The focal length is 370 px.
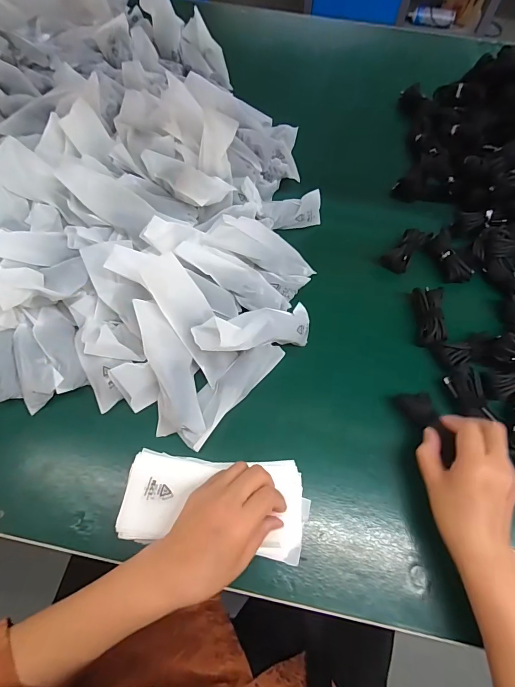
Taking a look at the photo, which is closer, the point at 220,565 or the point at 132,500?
the point at 220,565

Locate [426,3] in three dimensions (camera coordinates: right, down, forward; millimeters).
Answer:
(832, -1667, 1818)

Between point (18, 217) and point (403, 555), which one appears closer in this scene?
point (403, 555)

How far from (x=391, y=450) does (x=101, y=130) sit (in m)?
0.524

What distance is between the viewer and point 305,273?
48.8cm

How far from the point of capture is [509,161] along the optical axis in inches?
21.02

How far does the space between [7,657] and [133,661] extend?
108 millimetres

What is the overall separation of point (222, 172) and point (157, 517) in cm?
38.9

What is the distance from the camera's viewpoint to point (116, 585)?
0.313 meters

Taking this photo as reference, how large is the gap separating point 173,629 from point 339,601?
16.9 centimetres

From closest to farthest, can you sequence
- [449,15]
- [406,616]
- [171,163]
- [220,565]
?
[220,565] < [406,616] < [171,163] < [449,15]

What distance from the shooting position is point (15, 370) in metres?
0.414

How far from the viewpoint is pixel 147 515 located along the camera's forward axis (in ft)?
1.200

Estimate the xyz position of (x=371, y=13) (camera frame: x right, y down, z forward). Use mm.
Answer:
(590, -1709, 1916)

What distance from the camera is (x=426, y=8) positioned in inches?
71.93

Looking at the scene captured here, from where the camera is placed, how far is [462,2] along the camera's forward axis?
175.6 centimetres

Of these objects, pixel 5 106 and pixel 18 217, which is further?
pixel 5 106

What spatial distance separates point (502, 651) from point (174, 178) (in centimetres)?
56.4

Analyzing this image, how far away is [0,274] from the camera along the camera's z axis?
37.5 centimetres

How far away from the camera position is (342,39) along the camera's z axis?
745 millimetres

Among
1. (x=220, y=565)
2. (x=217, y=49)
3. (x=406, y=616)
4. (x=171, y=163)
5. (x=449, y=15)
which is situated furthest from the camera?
(x=449, y=15)

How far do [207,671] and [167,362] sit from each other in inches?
11.25

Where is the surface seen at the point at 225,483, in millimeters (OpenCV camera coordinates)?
(-29, 127, 335)
